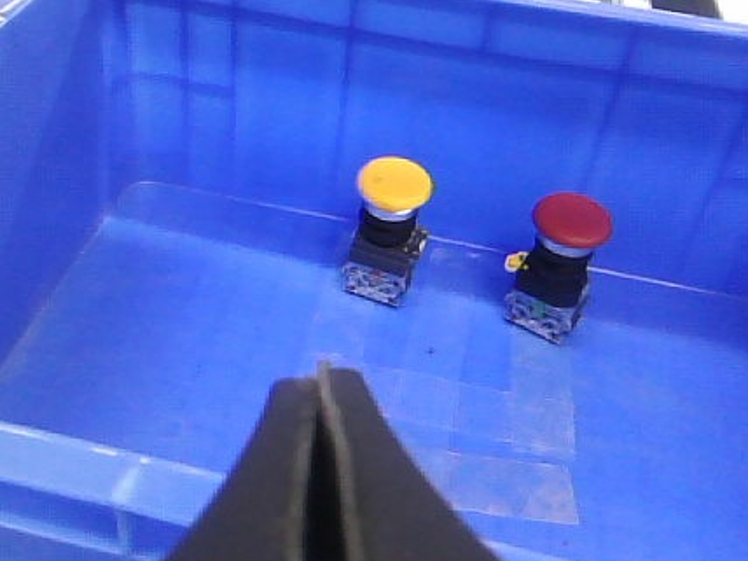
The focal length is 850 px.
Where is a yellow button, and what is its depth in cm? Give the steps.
Position in the image: (395, 184)
Edge pixels: (359, 184), (432, 184)
Apparent size = 432 − 359 = 73 px
Actual size ≈ 3.6 cm
Depth = focal length × actual size / apparent size = 850 × 3.6 / 73 = 41.9 cm
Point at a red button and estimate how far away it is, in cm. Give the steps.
Position in the image: (570, 219)
Edge pixels: (533, 216), (611, 223)
Apparent size = √((611 − 533)² + (223 − 216)²) = 78 px
Actual size ≈ 3.7 cm
Depth = focal length × actual size / apparent size = 850 × 3.7 / 78 = 40.3 cm
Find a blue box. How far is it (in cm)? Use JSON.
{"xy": [41, 277], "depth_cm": 43.0}
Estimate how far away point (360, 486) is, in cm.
8.4
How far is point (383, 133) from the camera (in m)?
0.469
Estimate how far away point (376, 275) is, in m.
0.449
